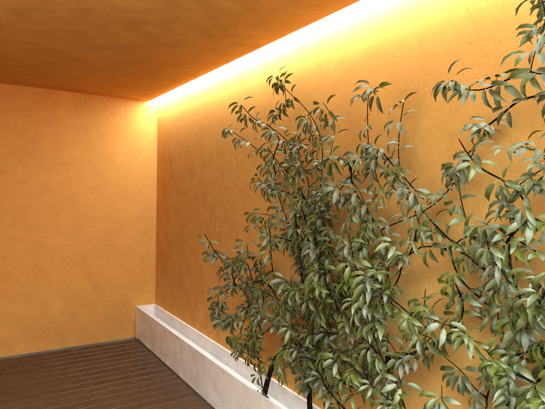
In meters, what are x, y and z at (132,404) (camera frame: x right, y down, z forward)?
(-1.22, 1.74, 4.10)

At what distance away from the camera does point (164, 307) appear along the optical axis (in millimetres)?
5847

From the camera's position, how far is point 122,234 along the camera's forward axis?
588 centimetres

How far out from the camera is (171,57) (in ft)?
13.1

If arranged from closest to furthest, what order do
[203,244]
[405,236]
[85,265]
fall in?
[405,236], [203,244], [85,265]

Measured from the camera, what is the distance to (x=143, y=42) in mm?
3612

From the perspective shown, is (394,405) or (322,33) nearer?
(394,405)

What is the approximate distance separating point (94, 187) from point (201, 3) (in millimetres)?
3462

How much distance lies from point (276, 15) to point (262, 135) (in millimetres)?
808

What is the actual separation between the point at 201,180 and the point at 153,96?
148 centimetres

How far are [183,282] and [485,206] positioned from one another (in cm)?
379

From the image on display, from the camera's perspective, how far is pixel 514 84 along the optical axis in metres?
2.09

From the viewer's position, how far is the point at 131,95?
565cm

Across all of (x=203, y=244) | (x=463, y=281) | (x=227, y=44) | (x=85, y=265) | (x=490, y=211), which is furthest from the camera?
(x=85, y=265)

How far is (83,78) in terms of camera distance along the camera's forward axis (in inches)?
189

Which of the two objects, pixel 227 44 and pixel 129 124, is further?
pixel 129 124

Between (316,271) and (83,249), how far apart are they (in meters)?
4.01

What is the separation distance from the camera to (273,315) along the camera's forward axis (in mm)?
2844

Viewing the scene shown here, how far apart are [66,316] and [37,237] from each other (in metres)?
1.00

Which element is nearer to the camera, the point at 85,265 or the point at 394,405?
the point at 394,405

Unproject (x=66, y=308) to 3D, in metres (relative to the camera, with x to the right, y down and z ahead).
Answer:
(-2.43, 1.22, 5.55)

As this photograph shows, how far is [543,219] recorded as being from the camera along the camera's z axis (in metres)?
1.99

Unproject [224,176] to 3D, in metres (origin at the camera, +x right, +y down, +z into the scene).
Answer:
(-0.46, -0.27, 4.47)
